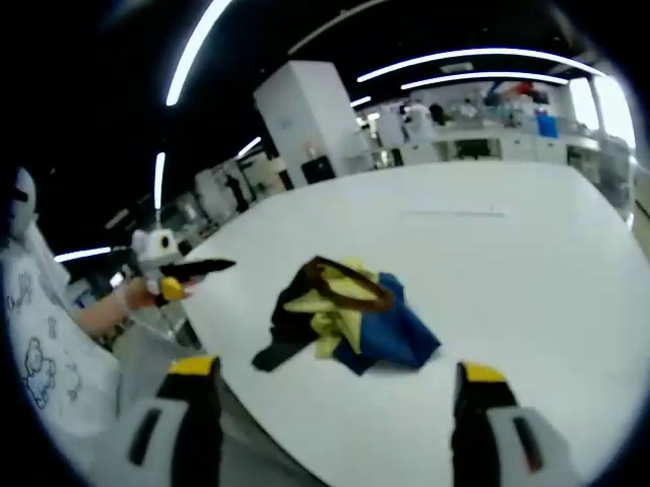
lens-to-spot at pixel (373, 188) distance: 0.881 m
viewer distance to the spot at pixel (166, 200): 4.146 m
the strip located at (455, 213) or the spot at pixel (249, 177) in front: The strip located at (455, 213)
